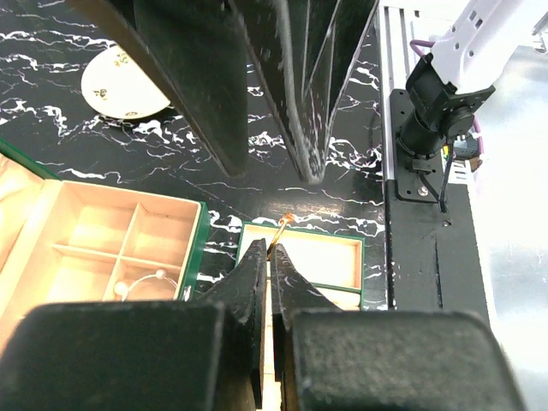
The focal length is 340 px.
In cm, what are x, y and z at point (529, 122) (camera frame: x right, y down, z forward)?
(41.7, -14.2, 54.1)

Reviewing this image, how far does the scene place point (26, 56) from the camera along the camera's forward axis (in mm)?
532

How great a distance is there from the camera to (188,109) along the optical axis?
0.444 ft

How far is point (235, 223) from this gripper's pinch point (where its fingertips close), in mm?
296

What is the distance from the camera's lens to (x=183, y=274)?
35.1cm

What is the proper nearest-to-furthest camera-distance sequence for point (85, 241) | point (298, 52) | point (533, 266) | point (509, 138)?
point (298, 52) < point (85, 241) < point (533, 266) < point (509, 138)

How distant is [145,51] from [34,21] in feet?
2.08

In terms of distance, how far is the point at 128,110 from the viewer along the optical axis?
1.626 ft

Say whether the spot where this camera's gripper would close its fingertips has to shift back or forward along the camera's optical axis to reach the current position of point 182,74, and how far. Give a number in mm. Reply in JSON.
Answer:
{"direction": "back", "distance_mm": 19}

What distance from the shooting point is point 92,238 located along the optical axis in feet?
1.36

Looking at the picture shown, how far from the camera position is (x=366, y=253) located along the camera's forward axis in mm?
434

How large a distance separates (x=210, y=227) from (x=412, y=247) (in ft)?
0.88

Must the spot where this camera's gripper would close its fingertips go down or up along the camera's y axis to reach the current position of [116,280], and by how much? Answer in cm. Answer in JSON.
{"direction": "down", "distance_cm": 6.2}

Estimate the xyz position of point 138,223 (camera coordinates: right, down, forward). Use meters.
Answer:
(-0.169, 0.018, 0.411)

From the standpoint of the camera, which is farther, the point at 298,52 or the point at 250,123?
the point at 250,123

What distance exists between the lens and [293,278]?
0.10m

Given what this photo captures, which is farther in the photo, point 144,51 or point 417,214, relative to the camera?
point 417,214

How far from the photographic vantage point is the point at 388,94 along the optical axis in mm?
547

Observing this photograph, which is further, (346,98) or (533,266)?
(346,98)

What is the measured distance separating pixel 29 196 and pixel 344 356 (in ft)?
1.41

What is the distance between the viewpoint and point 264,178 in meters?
0.47

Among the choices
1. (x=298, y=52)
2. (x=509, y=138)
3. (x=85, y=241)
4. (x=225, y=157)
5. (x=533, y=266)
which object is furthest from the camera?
(x=509, y=138)

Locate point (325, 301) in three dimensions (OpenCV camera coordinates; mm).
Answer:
(13, 23, 84)

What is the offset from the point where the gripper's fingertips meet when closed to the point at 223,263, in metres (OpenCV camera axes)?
(-0.062, 0.049, 0.268)

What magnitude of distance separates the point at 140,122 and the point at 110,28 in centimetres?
40.9

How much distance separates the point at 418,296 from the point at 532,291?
0.15 meters

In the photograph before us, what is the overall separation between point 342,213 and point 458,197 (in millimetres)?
173
